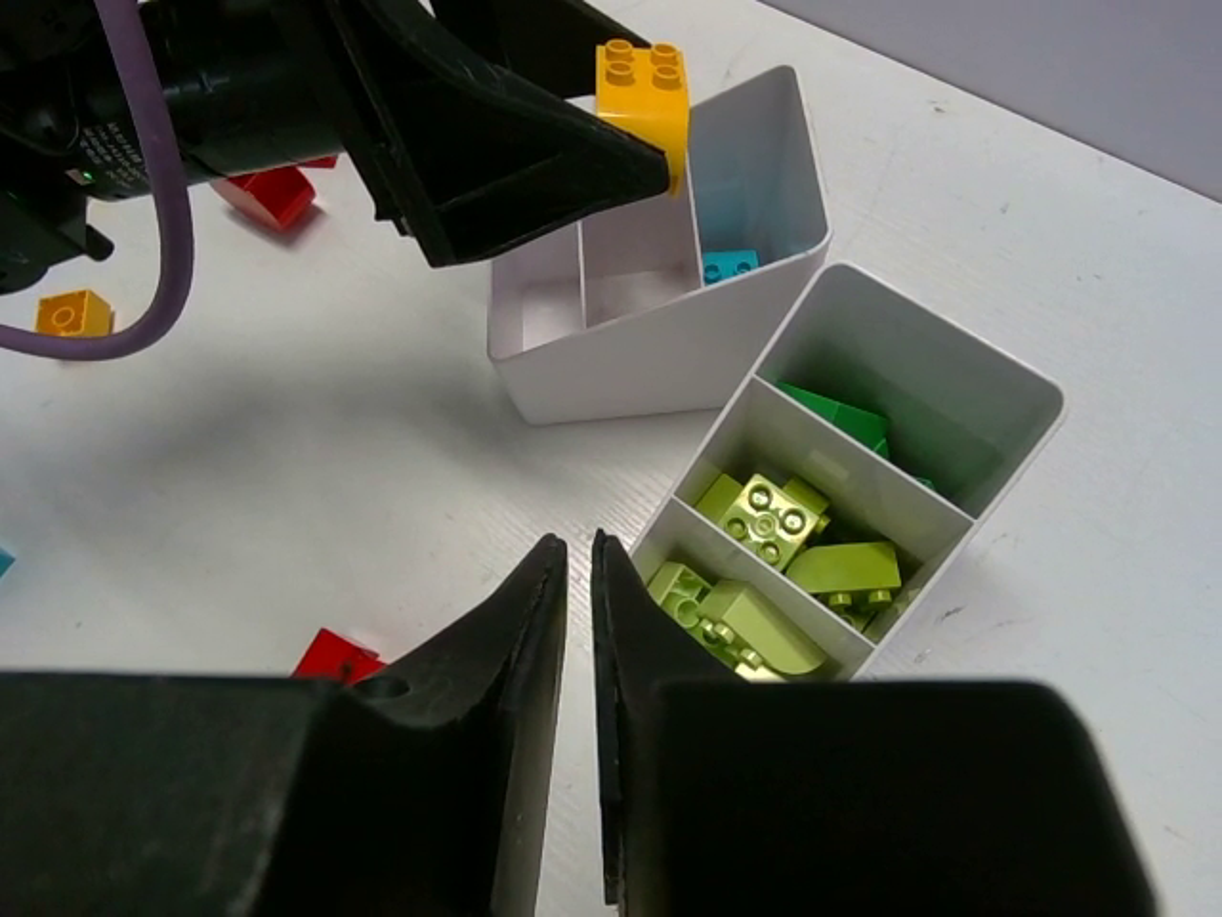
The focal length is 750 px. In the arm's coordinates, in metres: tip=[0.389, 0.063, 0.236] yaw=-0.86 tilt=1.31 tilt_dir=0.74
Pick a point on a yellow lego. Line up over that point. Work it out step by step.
Yellow lego: at (642, 81)
Spot straight below the gripper: (637, 695)
Error right in the picture ~ 0.012 m
Error up in the picture ~ 0.180 m
Picture right, in the arm's axes = (cos(yaw), sin(yaw)) = (cos(-0.86), sin(-0.86)) = (0.652, -0.758)
Picture up, in the arm's axes = (-sin(yaw), cos(yaw)) = (0.758, 0.652)
Move = error right * picture right + error up * picture up = 0.012 * (0.652, -0.758) + 0.180 * (0.758, 0.652) = (0.144, 0.108) m
Target = tip + move = (0.389, 0.063) + (0.144, 0.108) = (0.533, 0.171) m
Distance to move = sqrt(0.144**2 + 0.108**2) = 0.180 m
Lined up to begin with (within 0.02 m)? 0.180 >= 0.02, so no
